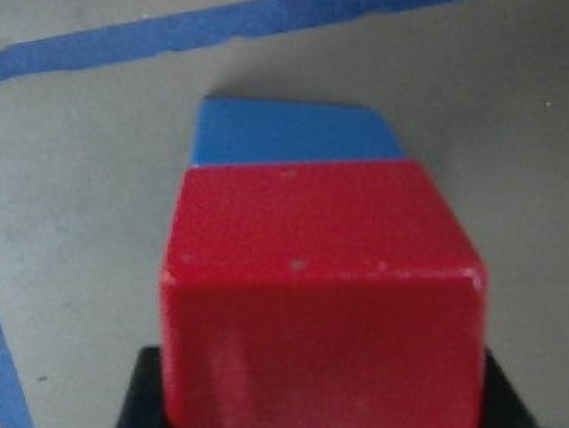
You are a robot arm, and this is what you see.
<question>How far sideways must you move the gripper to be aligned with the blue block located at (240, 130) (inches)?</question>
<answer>Probably 0.6 in to the left.</answer>
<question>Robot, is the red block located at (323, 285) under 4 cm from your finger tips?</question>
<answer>No</answer>
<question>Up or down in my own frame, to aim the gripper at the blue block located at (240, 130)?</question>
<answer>The gripper should go up.</answer>
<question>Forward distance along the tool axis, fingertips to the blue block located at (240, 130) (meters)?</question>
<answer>0.035 m from the fingertips.</answer>
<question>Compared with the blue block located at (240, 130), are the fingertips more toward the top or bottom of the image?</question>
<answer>The fingertips are nearer the bottom of the image than the blue block located at (240, 130).</answer>
